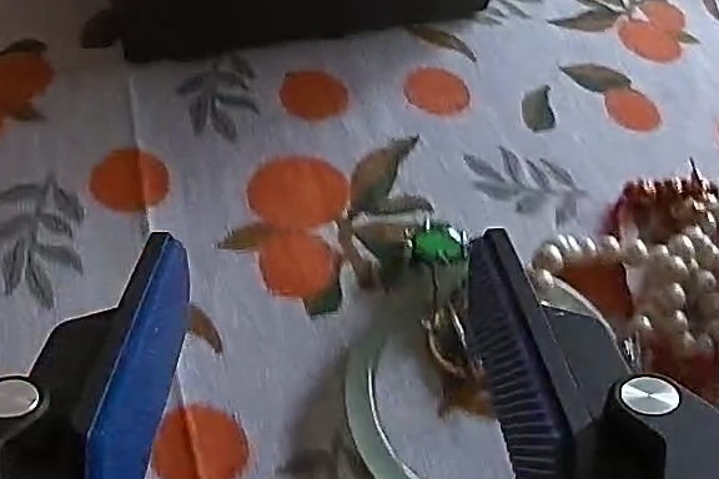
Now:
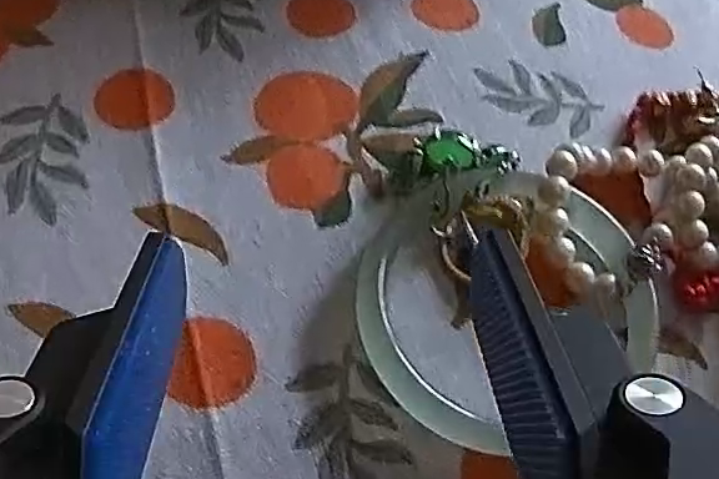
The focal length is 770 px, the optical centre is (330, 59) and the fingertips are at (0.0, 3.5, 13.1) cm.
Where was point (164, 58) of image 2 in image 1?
[158, 137]
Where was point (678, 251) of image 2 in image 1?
[658, 342]
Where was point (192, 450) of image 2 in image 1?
out of view
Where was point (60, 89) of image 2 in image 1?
[55, 166]
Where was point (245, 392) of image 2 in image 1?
[237, 477]
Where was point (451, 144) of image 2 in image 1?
[440, 236]
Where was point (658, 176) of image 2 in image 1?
[641, 266]
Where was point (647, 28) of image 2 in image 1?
[634, 110]
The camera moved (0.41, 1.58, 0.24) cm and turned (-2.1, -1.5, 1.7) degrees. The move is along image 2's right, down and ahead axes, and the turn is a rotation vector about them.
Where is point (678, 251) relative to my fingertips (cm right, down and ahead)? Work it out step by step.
Match in image 1: (658, 342)
Lens distortion: too large to triangulate
Depth ≈ 17.4 cm
Right of the camera ≈ 8.7 cm
Down from the camera ≈ 4.8 cm
From the fingertips = (right, down, depth) - fingertips = (8.7, 4.8, 17.4) - (0.0, 3.5, 13.1) = (8.7, 1.3, 4.3) cm
If I closed now, would that point be between the fingertips? no
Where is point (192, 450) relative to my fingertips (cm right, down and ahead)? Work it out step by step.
Match in image 1: out of view, so can't triangulate
Depth ≈ 13.5 cm
Right of the camera ≈ -2.7 cm
Down from the camera ≈ 7.7 cm
From the fingertips = (right, down, depth) - fingertips = (-2.7, 7.7, 13.5) - (0.0, 3.5, 13.1) = (-2.7, 4.2, 0.4) cm
If I closed now, would that point be between the fingertips? no
